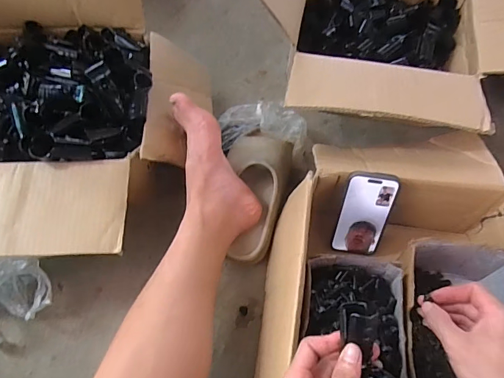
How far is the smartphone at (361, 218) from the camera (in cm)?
56.7
